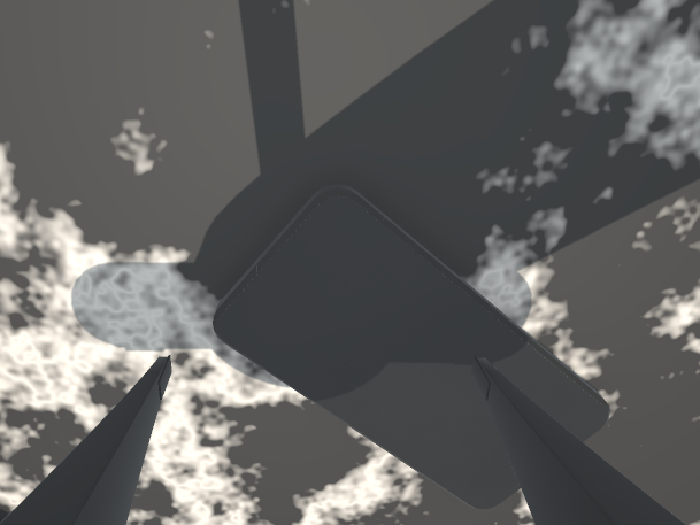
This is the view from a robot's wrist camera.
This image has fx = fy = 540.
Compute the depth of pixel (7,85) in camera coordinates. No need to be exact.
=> 16 cm
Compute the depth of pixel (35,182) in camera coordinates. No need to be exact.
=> 17 cm
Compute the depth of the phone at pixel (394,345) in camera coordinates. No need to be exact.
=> 20 cm
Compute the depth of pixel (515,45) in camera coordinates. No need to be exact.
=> 17 cm
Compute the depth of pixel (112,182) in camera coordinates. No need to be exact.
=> 17 cm
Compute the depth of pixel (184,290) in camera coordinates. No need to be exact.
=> 19 cm
